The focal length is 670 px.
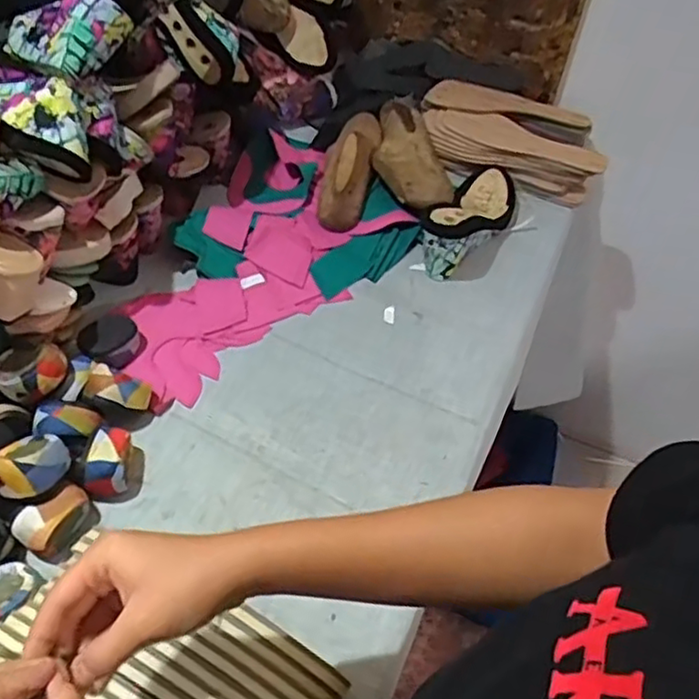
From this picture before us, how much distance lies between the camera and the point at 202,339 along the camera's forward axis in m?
0.741

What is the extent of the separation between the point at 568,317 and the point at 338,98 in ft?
1.818

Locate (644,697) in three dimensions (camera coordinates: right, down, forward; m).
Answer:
(0.085, 0.100, 0.193)

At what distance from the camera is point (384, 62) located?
1038 mm

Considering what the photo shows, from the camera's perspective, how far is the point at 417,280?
0.823 m

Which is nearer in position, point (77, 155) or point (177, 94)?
point (77, 155)

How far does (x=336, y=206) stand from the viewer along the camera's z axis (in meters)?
0.825

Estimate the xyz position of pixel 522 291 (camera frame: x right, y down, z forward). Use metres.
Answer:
(0.209, -0.070, 0.810)

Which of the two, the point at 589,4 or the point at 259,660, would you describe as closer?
the point at 259,660

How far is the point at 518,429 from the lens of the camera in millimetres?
1437

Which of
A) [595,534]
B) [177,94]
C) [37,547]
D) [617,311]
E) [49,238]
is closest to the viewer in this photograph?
[595,534]

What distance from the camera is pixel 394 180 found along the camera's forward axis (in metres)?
0.859

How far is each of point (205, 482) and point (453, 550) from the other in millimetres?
334

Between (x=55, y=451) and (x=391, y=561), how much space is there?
1.136 feet

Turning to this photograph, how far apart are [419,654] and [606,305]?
2.984ft

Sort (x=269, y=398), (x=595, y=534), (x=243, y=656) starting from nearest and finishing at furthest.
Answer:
(x=595, y=534) < (x=243, y=656) < (x=269, y=398)

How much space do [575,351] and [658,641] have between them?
3.629ft

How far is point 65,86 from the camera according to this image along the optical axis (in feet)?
1.997

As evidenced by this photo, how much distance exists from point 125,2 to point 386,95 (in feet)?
1.513

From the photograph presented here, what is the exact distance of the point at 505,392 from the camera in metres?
0.725

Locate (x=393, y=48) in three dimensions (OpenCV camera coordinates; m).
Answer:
(0.067, -0.456, 1.015)

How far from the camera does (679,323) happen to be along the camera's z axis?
1172 mm
